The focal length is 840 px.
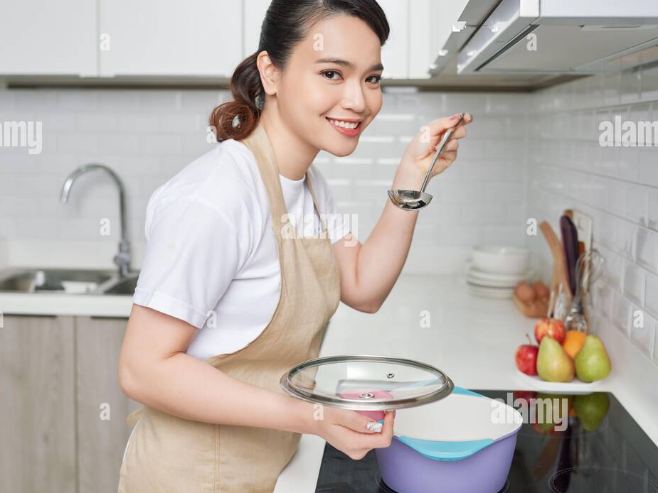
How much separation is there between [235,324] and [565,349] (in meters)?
0.93

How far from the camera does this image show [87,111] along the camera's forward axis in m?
3.09

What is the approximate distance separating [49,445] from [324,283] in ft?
4.95

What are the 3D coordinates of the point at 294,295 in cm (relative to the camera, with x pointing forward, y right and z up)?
(130, -5, -8)

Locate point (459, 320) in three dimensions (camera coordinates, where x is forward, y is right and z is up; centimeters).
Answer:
(240, 37, -21)

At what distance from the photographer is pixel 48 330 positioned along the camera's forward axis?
2.50 m

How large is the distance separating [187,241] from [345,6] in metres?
0.42

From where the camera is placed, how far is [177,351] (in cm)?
116

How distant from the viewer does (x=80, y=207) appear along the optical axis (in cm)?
313

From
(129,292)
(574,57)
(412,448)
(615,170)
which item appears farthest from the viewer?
(129,292)

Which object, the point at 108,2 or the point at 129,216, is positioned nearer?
the point at 108,2

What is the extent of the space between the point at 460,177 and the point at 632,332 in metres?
1.46

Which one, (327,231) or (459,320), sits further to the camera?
(459,320)

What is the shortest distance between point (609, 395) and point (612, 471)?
422 millimetres

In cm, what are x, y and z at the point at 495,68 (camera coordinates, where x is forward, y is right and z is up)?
(163, 32, 34)

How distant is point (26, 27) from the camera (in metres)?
2.65

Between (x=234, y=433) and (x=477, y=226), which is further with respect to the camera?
(x=477, y=226)

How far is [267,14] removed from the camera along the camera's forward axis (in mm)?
1353

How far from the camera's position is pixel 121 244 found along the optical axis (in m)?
3.04

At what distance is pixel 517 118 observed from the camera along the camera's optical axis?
3085mm

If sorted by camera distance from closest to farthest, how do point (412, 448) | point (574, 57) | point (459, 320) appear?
point (412, 448), point (574, 57), point (459, 320)

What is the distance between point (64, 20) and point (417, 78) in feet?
3.67

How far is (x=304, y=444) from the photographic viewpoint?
4.75 ft
